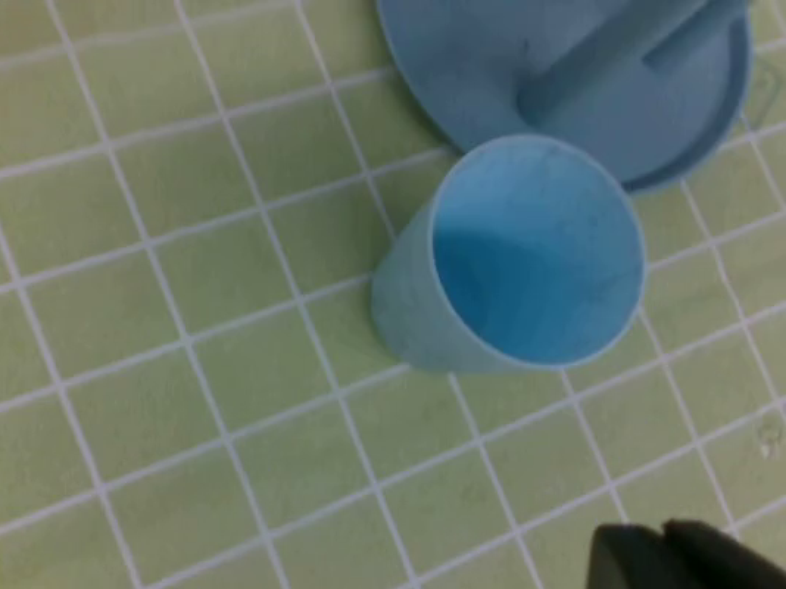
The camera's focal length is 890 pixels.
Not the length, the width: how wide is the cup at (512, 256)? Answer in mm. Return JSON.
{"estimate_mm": 91}

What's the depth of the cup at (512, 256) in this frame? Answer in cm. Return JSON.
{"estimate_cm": 35.5}

